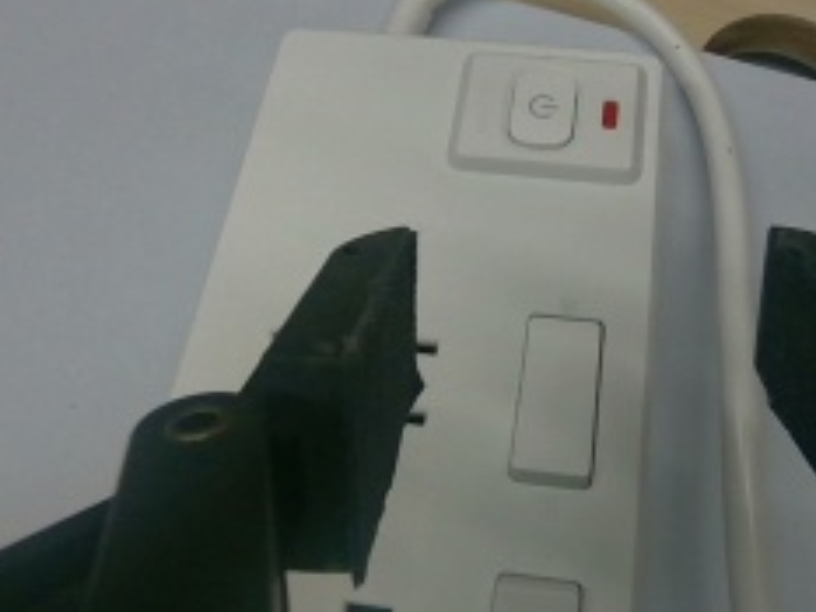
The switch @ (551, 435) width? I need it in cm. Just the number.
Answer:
1.4
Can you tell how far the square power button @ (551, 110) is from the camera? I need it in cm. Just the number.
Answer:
15.5
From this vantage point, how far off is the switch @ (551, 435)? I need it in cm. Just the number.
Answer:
13.0
